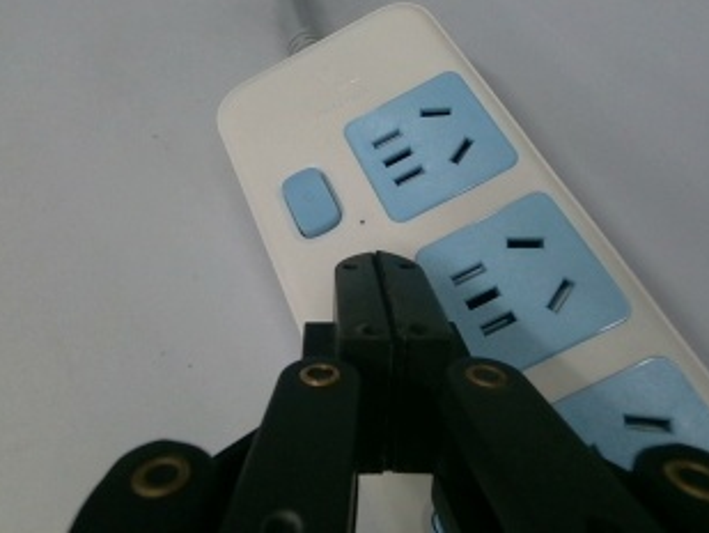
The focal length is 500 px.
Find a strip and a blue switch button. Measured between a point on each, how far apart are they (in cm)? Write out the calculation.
Strip: pixel (320, 86), depth ≈ 14.1 cm
Blue switch button: pixel (313, 201), depth ≈ 12.6 cm
Gap across the image ≈ 3.4 cm
Depth gap = 14.1 - 12.6 = 1.5 cm
Total distance = √(gap across the image² + depth gap²) = √(3.4² + 1.5²) = 3.7 cm
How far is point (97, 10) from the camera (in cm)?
22.9
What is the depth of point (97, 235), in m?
0.18
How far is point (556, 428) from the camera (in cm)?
5.9
